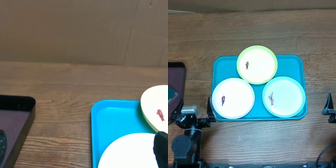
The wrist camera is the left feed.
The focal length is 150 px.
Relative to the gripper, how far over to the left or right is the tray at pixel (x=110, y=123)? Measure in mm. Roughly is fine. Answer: 65 to the right
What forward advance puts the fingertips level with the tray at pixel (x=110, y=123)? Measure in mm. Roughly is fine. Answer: 190
